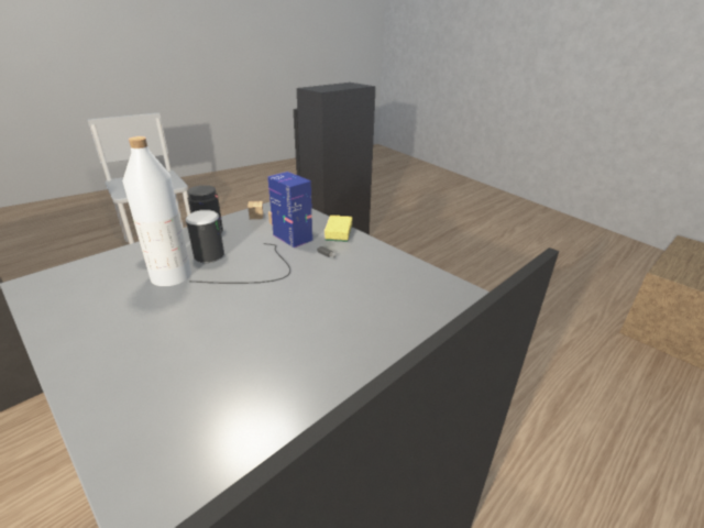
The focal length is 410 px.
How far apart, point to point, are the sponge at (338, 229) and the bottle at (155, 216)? 45.0cm
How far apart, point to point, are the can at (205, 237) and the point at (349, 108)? 173.7cm
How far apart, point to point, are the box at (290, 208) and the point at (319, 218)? 22.4cm
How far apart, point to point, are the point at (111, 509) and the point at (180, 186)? 243.4cm
